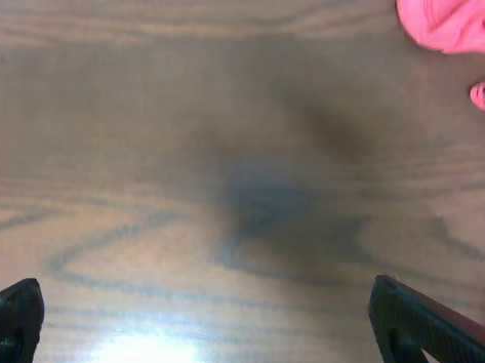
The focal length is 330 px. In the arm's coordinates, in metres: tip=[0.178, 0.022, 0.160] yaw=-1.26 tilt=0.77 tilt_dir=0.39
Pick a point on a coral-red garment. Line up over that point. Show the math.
Coral-red garment: at (453, 26)
Spot straight below the gripper: (220, 302)
Gap right in the picture ≈ 0.202 m
Gap up in the picture ≈ 0.225 m
Picture right, in the arm's axes = (cos(yaw), sin(yaw)) = (cos(-1.26), sin(-1.26)) = (0.306, -0.952)
Picture up, in the arm's axes = (-sin(yaw), cos(yaw)) = (0.952, 0.306)
Move = gap right * picture right + gap up * picture up = 0.202 * (0.306, -0.952) + 0.225 * (0.952, 0.306) = (0.276, -0.123) m
Target = tip + move = (0.178, 0.022) + (0.276, -0.123) = (0.454, -0.101) m
Length of the move = sqrt(0.276^2 + (-0.123)^2) = 0.302 m
Lined up before moving (within 0.02 m)? 0.302 >= 0.02, so no
